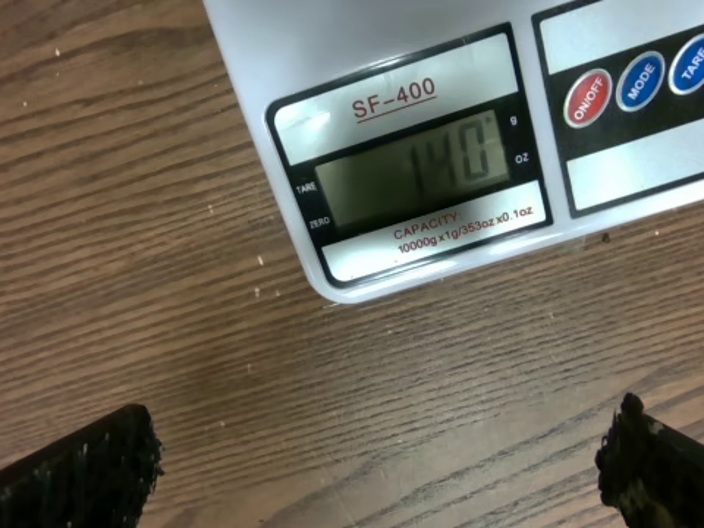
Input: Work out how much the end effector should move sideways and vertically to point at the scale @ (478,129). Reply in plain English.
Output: To face the scale head-on, the hand should translate 1.0 inches to the right and 1.9 inches up.
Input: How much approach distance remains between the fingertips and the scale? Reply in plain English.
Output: The gripper's remaining advance to be level with the scale is 2.5 inches.
